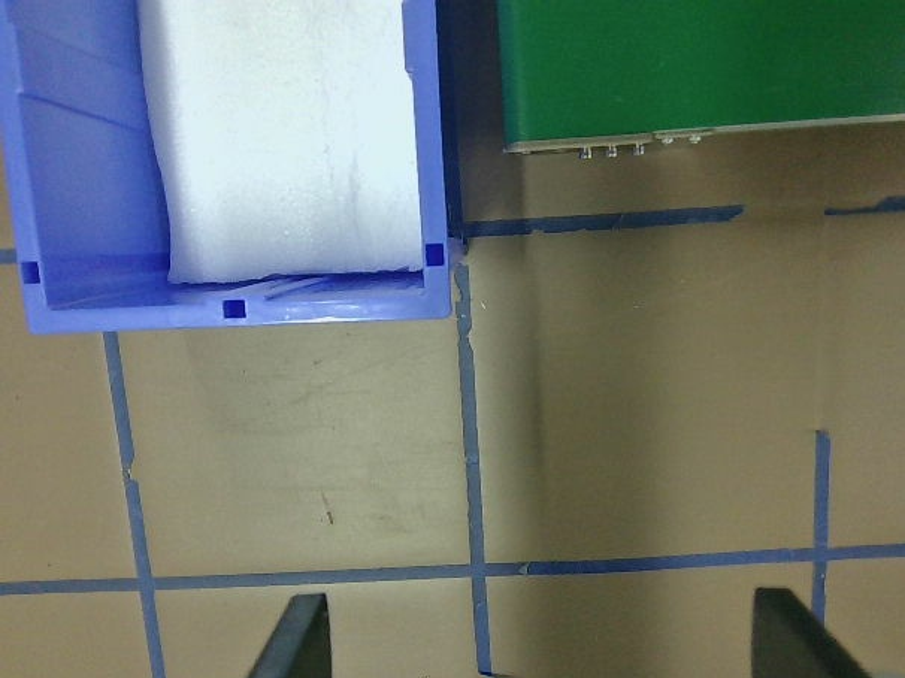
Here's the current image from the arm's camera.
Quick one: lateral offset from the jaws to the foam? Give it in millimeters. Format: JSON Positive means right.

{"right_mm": -134}

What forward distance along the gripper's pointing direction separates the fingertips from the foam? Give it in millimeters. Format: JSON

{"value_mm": 271}

